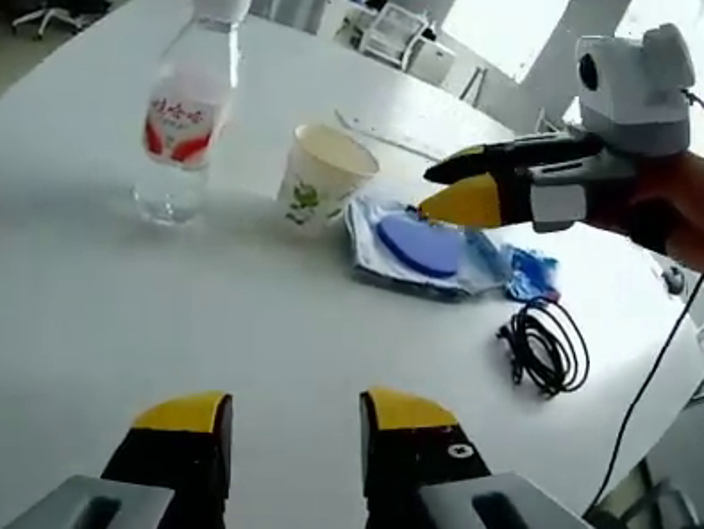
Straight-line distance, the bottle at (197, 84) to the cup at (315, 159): 4.2 inches.
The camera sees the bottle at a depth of 7.9 inches.
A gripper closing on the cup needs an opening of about 2.3 inches.
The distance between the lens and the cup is 10.8 inches.
